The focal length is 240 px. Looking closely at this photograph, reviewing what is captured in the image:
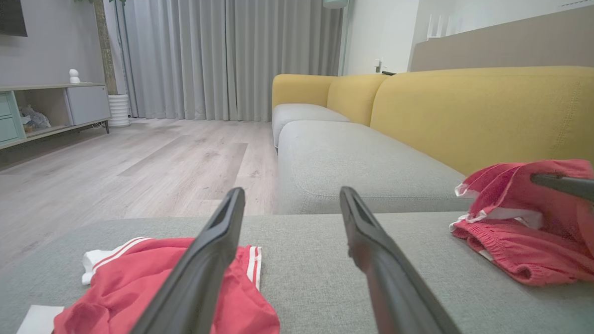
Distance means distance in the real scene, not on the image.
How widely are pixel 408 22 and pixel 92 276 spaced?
2.141m

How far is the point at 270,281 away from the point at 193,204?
1014mm

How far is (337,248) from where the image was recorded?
31.6 centimetres

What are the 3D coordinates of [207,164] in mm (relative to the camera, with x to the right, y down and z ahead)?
(-634, -21, 1713)

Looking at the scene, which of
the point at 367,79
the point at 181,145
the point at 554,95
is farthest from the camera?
the point at 181,145

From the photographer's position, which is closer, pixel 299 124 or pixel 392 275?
pixel 392 275

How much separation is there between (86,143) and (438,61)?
9.135 ft

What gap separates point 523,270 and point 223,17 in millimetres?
3717

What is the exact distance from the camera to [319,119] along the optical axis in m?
1.637

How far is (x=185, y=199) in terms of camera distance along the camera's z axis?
3.914ft

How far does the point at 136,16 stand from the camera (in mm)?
2988

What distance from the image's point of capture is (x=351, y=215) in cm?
8.9

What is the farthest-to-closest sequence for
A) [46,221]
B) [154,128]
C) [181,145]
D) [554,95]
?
1. [154,128]
2. [181,145]
3. [46,221]
4. [554,95]

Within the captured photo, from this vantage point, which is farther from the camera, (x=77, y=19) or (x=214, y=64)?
(x=214, y=64)

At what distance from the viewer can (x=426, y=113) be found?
105.9 centimetres

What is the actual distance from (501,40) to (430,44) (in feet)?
1.733

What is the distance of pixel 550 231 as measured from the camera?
304mm

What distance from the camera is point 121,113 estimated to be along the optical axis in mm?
2639

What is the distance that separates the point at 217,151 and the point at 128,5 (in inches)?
100.16

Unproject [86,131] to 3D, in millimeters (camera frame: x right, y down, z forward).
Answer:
(-2221, -380, 2450)

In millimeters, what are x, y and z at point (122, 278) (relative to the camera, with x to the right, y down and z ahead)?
(-155, 99, 205)

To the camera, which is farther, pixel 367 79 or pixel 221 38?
pixel 221 38

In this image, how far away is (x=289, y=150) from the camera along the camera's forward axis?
3.125 feet
